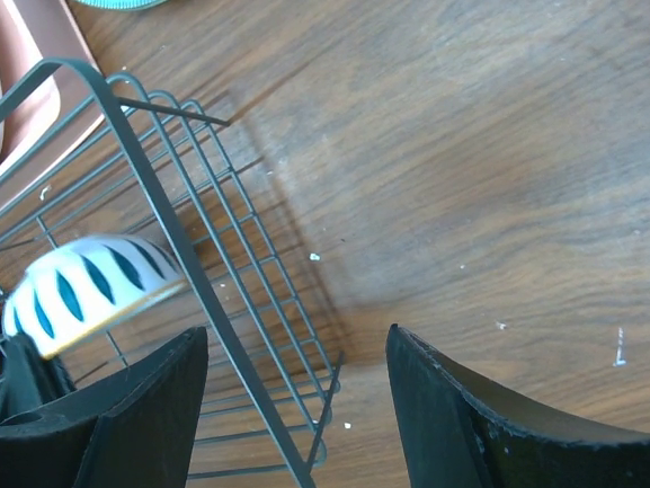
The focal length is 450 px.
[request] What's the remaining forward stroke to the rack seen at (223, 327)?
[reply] 1in.
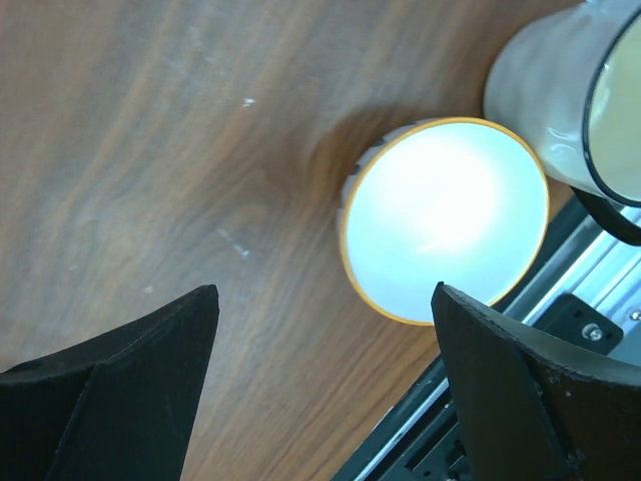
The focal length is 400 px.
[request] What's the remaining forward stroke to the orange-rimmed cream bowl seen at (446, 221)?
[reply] 3in.
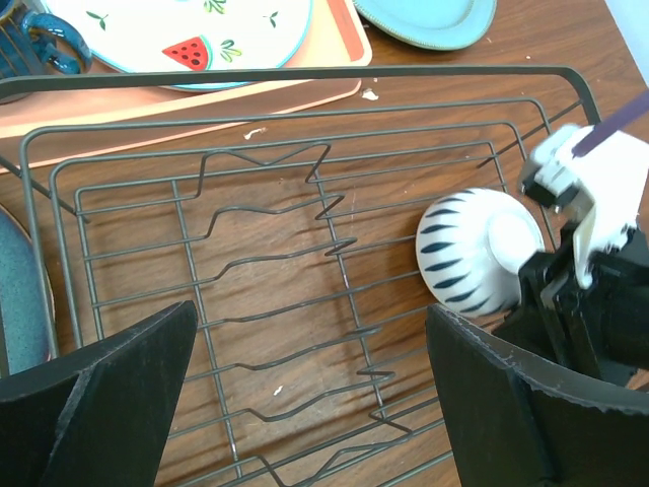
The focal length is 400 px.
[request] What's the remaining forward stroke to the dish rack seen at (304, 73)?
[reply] 6in.
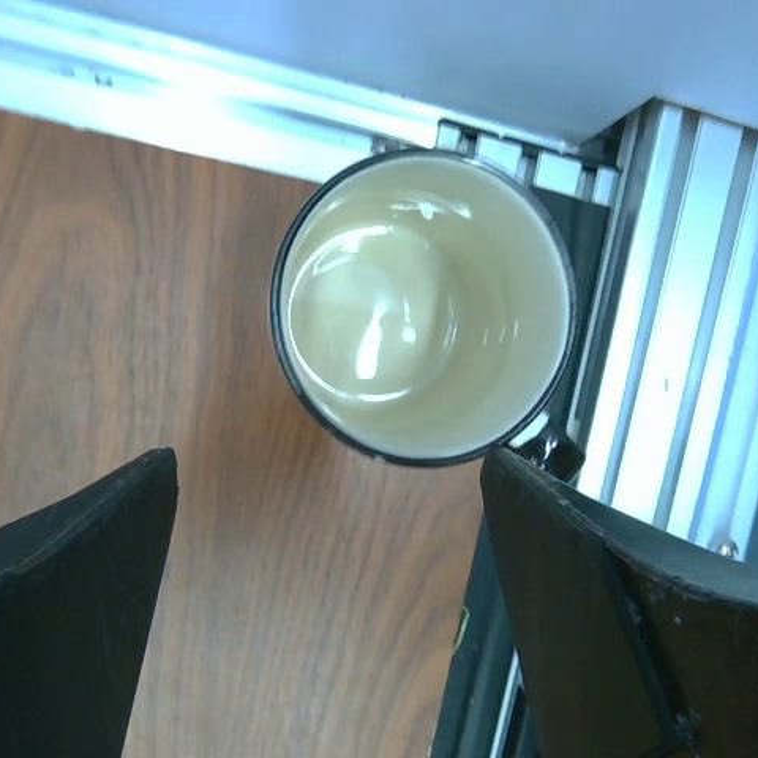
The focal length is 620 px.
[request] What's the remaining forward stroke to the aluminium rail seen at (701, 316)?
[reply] 5in.
